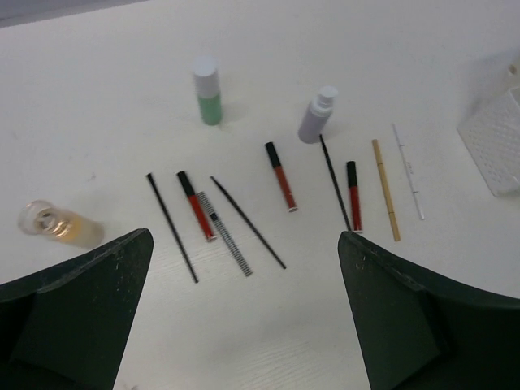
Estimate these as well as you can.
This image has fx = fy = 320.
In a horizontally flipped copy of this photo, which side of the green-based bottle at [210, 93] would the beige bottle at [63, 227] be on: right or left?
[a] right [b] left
[a] right
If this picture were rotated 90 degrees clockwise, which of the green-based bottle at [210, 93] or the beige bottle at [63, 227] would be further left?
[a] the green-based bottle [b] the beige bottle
[b] the beige bottle
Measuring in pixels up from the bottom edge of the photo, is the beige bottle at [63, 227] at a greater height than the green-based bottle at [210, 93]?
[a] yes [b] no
[b] no
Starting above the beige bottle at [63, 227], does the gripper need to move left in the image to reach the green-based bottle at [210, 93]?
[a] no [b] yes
[a] no
